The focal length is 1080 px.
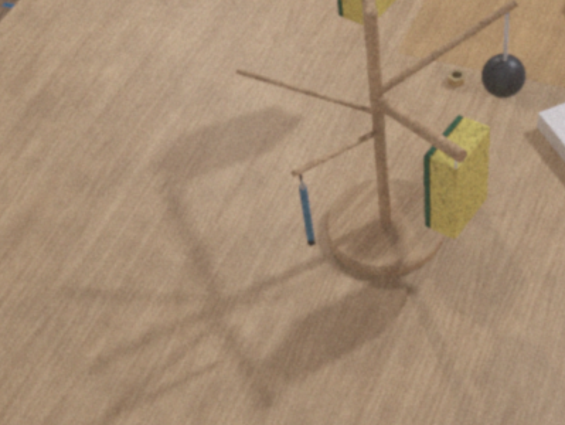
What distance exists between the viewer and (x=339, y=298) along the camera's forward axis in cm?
107.5

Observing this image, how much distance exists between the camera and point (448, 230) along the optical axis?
0.99 meters

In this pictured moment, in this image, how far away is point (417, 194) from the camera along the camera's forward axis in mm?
1134

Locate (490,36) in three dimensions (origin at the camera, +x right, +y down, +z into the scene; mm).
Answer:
(255, -216, 1307)

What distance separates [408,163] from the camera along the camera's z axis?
1184 mm

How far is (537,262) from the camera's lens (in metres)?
1.07

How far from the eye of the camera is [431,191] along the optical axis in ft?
3.18

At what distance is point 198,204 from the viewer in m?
1.18

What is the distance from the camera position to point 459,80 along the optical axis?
4.094 ft

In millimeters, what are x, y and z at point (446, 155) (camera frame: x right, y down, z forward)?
(145, -50, 940)

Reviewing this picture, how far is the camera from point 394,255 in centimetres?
108.4
